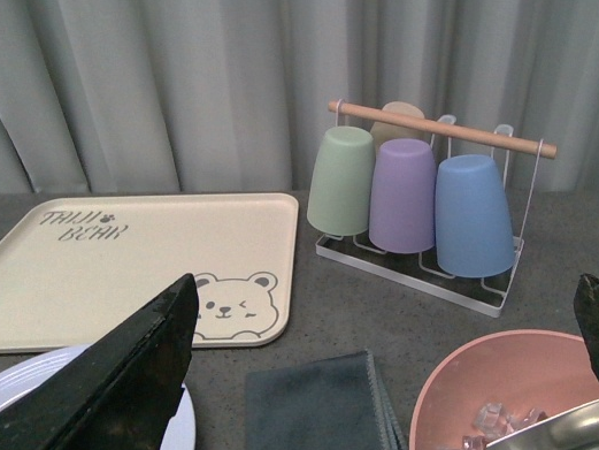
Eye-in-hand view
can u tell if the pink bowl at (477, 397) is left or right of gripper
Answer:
Right.
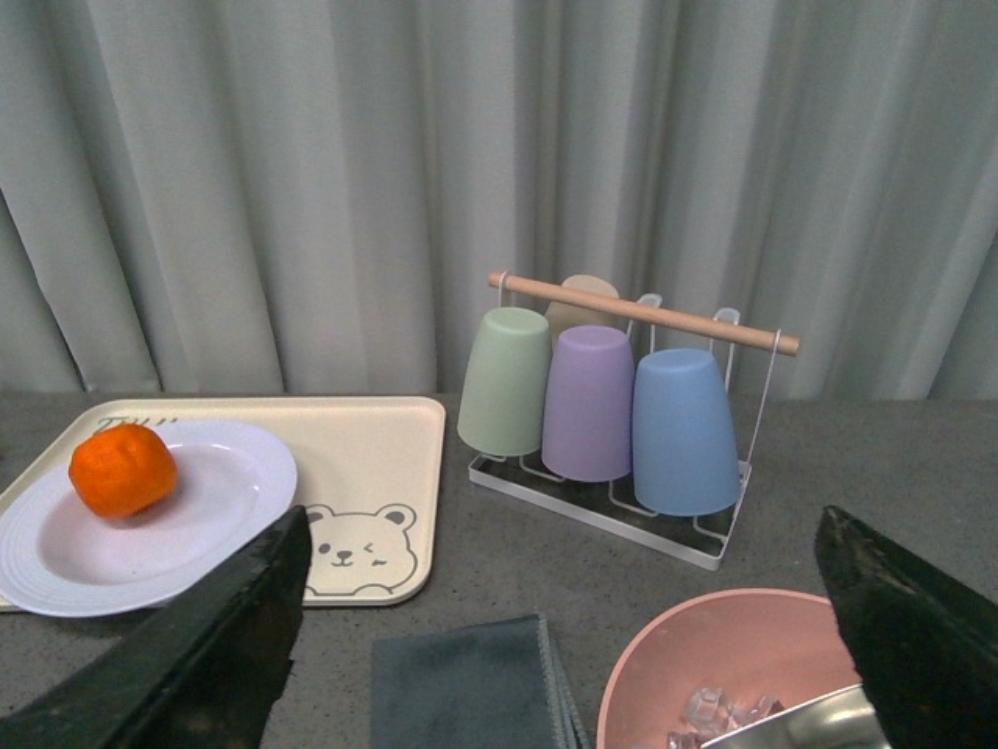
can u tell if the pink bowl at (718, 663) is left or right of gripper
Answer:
Right.
